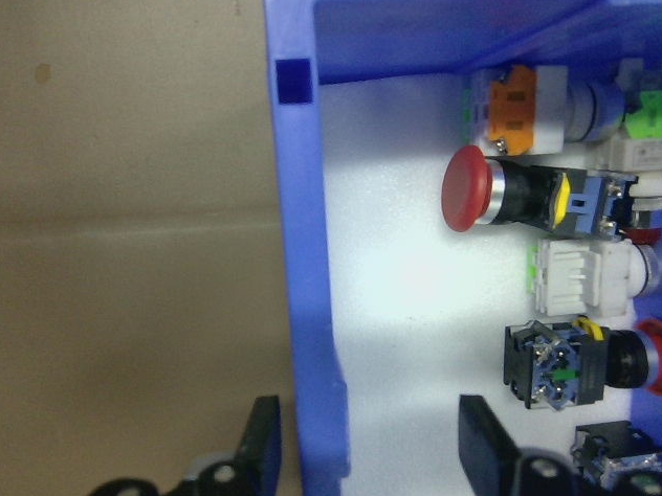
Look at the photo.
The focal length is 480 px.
At what distance from the camera does the red push-button at (x=464, y=187) appear in centimeters? Just the number.
Answer: 21.2
Camera distance of pixel (x=39, y=34) in centimeters? Just the number.
Answer: 21.5
How far is pixel (x=413, y=91) from where the picture was taken in centimeters? Just the number.
Answer: 22.9
